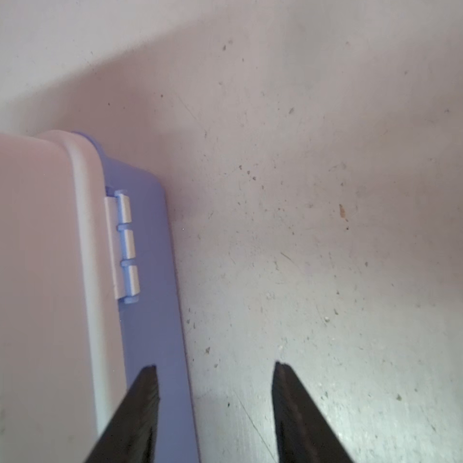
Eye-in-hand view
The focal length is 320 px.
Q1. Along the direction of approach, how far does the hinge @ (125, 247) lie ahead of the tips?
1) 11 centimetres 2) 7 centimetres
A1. 2) 7 centimetres

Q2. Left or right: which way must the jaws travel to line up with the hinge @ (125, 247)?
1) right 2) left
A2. 2) left

